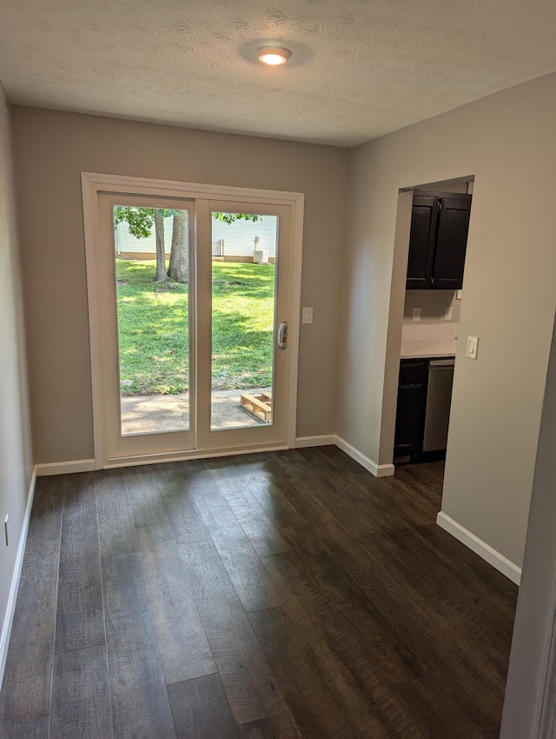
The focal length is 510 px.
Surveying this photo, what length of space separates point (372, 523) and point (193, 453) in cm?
161

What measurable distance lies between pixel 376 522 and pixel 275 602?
40.9 inches

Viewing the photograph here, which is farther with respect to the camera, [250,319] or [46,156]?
[250,319]

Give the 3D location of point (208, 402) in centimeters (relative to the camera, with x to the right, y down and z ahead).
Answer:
(-57, 27, 413)

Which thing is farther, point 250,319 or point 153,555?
point 250,319

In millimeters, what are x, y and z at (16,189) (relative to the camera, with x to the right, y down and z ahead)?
(-1688, -1166, 3291)

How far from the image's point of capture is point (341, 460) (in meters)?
4.25

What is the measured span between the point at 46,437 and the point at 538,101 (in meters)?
3.64

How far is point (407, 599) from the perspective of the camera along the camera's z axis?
2508mm

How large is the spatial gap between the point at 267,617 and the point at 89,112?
323 cm

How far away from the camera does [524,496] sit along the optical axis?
2605 millimetres

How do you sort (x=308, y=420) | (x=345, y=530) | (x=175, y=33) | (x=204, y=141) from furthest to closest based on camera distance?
(x=308, y=420) > (x=204, y=141) > (x=345, y=530) > (x=175, y=33)

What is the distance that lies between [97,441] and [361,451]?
81.9 inches

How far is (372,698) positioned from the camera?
1.93 metres

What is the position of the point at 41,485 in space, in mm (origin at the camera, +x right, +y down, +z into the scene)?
(-1671, 818, 3592)

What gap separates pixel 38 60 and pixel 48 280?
57.1 inches

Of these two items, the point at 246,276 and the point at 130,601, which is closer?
the point at 130,601

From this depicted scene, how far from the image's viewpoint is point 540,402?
2.47 metres

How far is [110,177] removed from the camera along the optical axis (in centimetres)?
352

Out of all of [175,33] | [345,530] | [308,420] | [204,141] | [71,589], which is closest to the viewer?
[175,33]

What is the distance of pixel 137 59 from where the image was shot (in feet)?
7.80

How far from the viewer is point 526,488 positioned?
2580 mm

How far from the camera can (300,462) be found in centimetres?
417
